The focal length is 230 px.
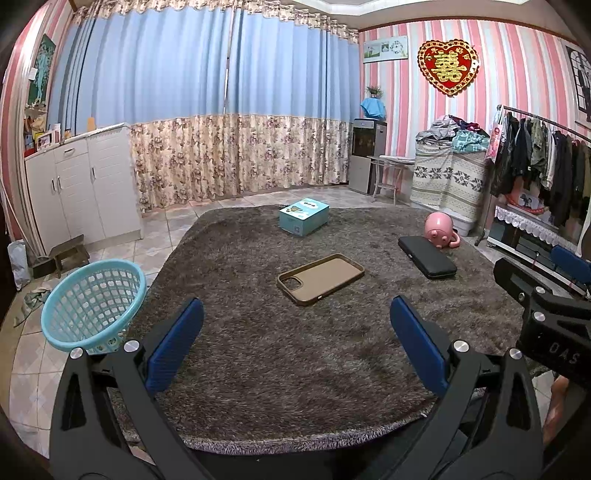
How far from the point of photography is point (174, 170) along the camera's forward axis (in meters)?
2.018

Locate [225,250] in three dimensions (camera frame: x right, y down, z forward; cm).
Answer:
(-13.8, 3.0, 43.7)

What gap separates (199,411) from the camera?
0.523ft

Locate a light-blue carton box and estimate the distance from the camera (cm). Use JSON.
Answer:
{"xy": [304, 216], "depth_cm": 50.2}

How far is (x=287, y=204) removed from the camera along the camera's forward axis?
2376 millimetres

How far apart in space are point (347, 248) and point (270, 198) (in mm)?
2134

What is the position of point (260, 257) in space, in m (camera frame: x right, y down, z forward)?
(-0.064, 0.041, 0.429)

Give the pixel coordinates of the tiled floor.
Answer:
[33,369]

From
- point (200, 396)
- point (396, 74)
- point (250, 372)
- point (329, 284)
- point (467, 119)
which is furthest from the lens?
point (396, 74)

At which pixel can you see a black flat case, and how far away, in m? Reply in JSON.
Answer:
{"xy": [427, 257], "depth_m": 0.414}

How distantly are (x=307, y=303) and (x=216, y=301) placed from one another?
0.133 m

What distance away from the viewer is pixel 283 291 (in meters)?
0.343

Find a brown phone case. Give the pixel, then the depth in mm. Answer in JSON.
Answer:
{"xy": [320, 279], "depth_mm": 375}

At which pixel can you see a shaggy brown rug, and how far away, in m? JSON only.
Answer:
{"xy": [281, 355], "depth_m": 0.239}

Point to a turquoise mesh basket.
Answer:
[92,303]

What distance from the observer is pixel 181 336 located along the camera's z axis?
0.081 meters

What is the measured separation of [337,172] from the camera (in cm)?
310.6

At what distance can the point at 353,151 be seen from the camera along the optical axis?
9.618 feet

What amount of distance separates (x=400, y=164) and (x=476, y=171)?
1.043 meters

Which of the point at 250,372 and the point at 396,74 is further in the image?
the point at 396,74

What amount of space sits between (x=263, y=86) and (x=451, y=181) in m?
2.196

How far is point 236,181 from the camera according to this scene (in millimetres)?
2451

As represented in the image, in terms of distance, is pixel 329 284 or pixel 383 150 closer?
pixel 329 284
